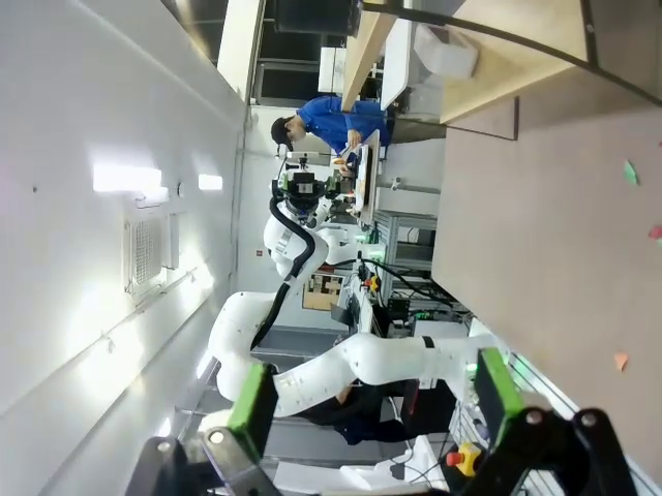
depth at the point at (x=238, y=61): 441.5cm.
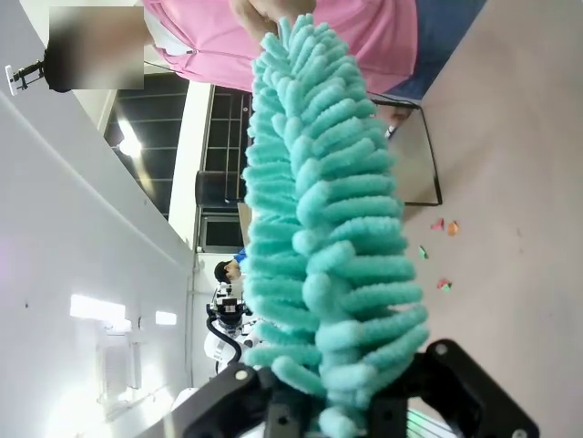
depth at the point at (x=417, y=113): 59.2cm.
